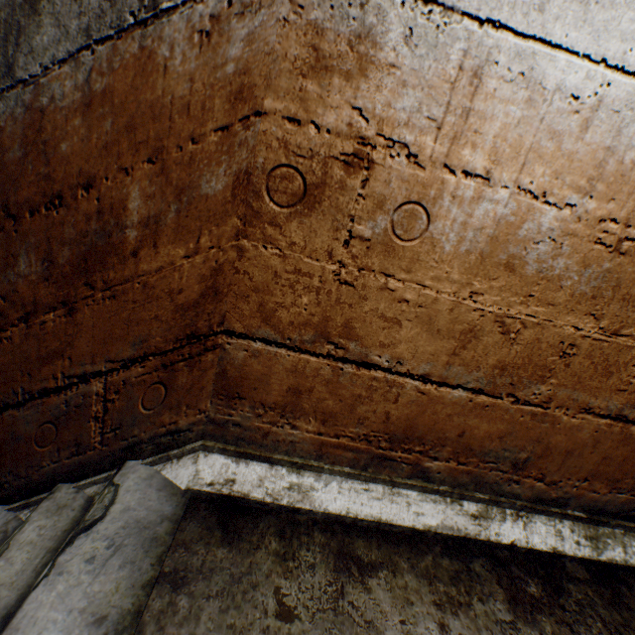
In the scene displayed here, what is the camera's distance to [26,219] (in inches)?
36.0

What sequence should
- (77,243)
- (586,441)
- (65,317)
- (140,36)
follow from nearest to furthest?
(140,36)
(77,243)
(65,317)
(586,441)

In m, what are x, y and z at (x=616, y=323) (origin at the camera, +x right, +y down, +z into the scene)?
(1.00, 0.02, 1.07)

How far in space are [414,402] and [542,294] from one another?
1.81 ft

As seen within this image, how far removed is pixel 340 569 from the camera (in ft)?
3.44

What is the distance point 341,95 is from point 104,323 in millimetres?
981

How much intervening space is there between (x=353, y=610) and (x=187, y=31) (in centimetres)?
164

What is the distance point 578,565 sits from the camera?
1.31m

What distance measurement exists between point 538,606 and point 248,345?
1.35 metres

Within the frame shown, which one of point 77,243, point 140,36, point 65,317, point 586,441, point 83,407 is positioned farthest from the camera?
point 586,441

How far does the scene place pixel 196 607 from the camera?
859 millimetres

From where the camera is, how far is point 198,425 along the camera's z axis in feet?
3.82

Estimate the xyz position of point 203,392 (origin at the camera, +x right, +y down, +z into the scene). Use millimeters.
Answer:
(-400, 264, 1118)

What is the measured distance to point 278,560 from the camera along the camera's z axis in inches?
40.3

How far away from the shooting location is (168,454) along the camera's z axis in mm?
1182

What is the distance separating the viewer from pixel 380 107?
33.1 inches

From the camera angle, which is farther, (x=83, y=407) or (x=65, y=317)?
(x=83, y=407)

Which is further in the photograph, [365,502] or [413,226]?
[365,502]

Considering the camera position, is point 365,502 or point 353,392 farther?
point 365,502

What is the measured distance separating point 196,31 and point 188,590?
4.83ft

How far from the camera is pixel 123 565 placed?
887 millimetres

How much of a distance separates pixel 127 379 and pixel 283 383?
0.54 m

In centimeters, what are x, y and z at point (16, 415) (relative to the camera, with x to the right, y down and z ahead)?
(-107, 35, 113)
